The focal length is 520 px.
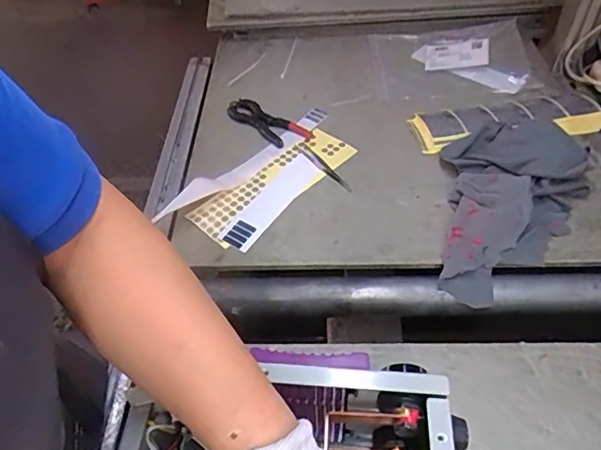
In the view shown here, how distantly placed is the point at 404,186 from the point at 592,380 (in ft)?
1.060

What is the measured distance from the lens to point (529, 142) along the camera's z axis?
0.692m

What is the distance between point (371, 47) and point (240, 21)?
0.805ft

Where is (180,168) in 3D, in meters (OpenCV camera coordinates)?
(-0.175, -0.083, 0.763)

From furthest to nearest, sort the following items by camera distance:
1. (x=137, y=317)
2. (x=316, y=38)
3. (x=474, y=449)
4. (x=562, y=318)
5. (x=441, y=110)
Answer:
1. (x=316, y=38)
2. (x=441, y=110)
3. (x=562, y=318)
4. (x=474, y=449)
5. (x=137, y=317)

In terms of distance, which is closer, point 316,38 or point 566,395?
point 566,395

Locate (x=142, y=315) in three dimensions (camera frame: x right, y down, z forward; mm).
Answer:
(-92, 53, 304)

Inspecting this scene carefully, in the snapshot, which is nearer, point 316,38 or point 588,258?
point 588,258

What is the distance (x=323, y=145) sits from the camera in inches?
30.64

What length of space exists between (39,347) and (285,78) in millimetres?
727

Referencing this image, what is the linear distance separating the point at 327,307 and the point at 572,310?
289 millimetres

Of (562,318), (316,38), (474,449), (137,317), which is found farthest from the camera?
(316,38)

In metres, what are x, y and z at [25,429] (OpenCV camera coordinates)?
(-0.125, 0.093, 0.239)

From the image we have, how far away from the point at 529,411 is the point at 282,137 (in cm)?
49.1

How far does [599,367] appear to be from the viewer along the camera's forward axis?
0.529 metres

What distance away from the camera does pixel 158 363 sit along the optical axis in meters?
0.306

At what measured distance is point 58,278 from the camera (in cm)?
32.4

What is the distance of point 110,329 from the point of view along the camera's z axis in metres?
0.313

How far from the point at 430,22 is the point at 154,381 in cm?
88.2

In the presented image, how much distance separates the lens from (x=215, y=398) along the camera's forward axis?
296mm

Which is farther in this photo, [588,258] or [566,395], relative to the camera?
[588,258]

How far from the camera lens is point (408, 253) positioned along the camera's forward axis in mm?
630

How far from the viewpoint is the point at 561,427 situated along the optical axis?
490mm
